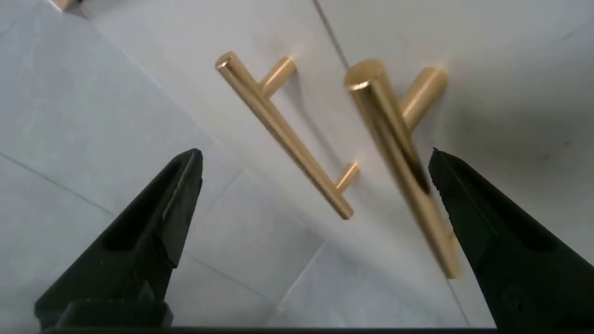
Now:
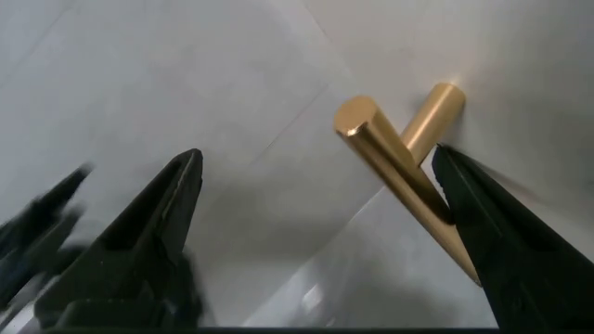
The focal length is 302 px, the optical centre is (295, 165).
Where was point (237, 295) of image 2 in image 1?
out of view
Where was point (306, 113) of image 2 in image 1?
[206, 206]
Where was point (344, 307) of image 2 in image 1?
out of view
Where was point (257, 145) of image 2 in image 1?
hidden
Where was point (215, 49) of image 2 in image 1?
[95, 155]
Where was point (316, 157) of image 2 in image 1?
[223, 248]
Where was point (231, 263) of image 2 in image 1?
out of view
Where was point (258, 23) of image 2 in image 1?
[143, 126]
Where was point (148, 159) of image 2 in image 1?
[2, 290]
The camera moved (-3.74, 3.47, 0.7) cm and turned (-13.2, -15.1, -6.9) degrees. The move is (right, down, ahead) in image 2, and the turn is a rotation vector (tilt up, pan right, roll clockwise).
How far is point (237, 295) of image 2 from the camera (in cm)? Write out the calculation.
Same point in image 1: out of view, so can't triangulate
Estimated depth ≈ 88.2 cm
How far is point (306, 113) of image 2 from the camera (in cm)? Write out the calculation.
Same point in image 1: (206, 206)
Lens distortion: small
With the camera's turn undone = (206, 206) rotated by (13.2, 15.1, 6.9) degrees = (288, 130)
Shift in x = 288 - 306 = -18 px
Pixels from centre = 288 - 295 = -7 px
Depth = (focal length * move right - pixels from centre * move ahead) / shift = (302 * (-3.74) - (-7) * 0.7) / (-18) = (-1129.48 - (-4.9)) / (-18) = -1124.58 / (-18) = 62.5 cm
